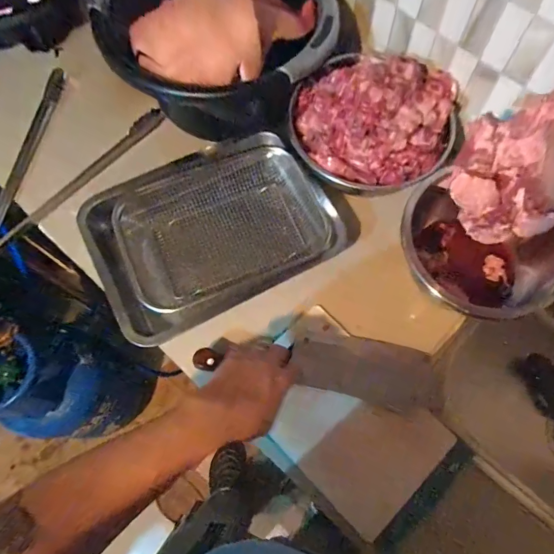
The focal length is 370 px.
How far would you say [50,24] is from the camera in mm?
753

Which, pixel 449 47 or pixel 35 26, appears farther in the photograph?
pixel 35 26

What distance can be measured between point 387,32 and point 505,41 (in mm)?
191

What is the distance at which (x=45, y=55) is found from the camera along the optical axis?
0.79 m

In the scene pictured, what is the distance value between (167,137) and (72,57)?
0.875ft

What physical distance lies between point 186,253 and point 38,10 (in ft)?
1.62

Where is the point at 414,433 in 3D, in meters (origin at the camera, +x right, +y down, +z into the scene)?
(0.194, 0.222, 0.486)

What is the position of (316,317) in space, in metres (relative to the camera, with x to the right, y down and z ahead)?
(0.060, 0.064, 0.557)

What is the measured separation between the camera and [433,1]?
1.767ft

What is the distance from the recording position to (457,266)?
0.58m

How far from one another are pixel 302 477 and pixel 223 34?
0.63m

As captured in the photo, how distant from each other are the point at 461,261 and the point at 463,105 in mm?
240

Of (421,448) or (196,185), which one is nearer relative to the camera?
(421,448)

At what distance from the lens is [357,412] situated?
0.52 m

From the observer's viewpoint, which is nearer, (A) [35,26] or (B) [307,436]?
(B) [307,436]

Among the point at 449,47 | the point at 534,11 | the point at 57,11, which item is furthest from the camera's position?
the point at 57,11

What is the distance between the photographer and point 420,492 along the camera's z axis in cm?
45.2

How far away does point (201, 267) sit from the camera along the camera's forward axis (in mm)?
637

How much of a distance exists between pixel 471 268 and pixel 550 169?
16.8cm

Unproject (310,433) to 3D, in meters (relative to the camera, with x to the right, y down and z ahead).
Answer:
(0.049, 0.231, 0.517)

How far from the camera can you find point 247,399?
0.40 m

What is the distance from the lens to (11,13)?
0.72m

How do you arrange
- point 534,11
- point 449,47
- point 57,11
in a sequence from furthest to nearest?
point 57,11, point 449,47, point 534,11
